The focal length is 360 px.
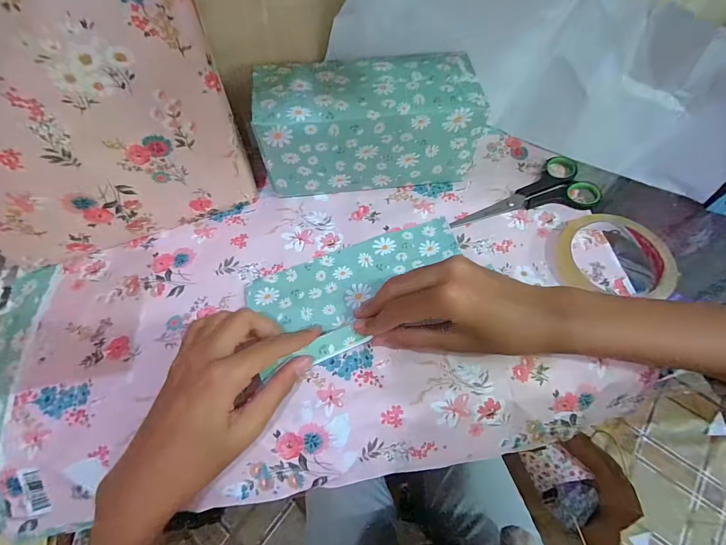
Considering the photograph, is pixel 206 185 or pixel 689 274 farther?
pixel 689 274

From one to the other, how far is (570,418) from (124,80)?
1.261 feet

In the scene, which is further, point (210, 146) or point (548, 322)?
point (210, 146)

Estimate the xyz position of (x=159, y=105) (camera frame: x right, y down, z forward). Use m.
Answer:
(-0.136, -0.112, 0.241)

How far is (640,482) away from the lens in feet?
3.417

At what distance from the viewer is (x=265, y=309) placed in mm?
289

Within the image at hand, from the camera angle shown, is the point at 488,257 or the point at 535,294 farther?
the point at 488,257

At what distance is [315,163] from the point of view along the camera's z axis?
0.314 meters

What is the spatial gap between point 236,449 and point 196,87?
9.31 inches

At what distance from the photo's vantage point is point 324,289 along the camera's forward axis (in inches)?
11.84

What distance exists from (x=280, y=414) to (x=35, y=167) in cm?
23.7

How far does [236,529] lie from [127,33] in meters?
1.129

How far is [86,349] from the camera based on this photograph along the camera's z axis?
0.276 m

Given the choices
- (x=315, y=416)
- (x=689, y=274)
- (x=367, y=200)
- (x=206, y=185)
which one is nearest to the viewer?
(x=315, y=416)

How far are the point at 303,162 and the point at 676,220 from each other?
47.5 cm

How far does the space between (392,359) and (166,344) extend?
0.574ft

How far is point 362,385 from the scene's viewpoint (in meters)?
0.267

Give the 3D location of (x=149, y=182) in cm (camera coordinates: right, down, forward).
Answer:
(-16.9, -7.1, 28.5)

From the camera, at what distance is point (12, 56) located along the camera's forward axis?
0.190 meters

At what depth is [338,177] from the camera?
1.095ft

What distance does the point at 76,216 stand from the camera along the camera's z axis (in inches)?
11.20

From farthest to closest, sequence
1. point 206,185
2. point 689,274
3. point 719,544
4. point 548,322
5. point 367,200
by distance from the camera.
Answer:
1. point 719,544
2. point 689,274
3. point 367,200
4. point 206,185
5. point 548,322

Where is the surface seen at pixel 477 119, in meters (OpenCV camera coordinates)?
(0.095, -0.126, 0.298)
